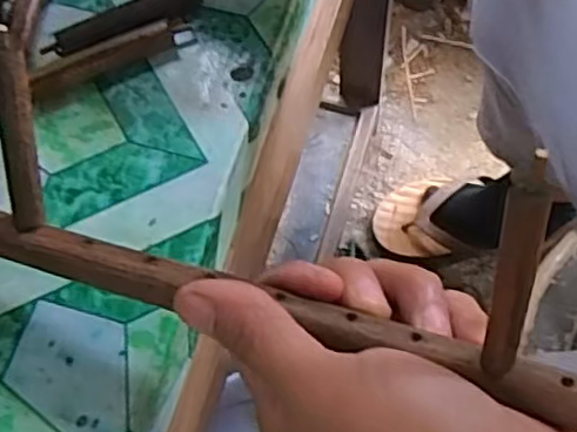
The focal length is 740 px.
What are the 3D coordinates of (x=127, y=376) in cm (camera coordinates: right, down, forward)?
(-5.7, 5.7, 27.0)

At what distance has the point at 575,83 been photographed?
1.425 feet

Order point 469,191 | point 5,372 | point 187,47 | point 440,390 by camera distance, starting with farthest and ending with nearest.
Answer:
point 469,191 → point 187,47 → point 5,372 → point 440,390

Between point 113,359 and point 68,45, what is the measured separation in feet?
0.438

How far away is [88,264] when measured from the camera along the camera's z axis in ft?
0.818

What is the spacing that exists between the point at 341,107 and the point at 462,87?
7.61 inches

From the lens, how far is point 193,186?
0.295m

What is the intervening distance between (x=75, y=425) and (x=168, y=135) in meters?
0.116

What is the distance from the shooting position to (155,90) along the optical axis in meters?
0.312

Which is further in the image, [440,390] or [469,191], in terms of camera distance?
[469,191]

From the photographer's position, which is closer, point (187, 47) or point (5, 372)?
point (5, 372)

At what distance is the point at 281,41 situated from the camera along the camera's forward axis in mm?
319

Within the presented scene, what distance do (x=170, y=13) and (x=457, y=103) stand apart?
70.8 centimetres

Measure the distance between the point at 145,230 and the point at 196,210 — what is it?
2.1 centimetres

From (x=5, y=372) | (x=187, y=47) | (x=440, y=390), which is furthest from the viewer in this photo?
(x=187, y=47)

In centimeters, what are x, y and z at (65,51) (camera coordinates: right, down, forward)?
(-9.2, -6.9, 31.2)

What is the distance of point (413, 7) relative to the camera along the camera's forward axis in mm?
1003

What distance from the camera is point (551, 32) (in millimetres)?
450

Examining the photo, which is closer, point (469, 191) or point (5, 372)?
point (5, 372)

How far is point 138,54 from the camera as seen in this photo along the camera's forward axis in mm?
315

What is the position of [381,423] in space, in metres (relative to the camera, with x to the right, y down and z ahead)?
(0.024, 0.053, 0.189)

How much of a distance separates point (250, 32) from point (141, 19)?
0.152 feet

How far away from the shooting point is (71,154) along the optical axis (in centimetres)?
30.4
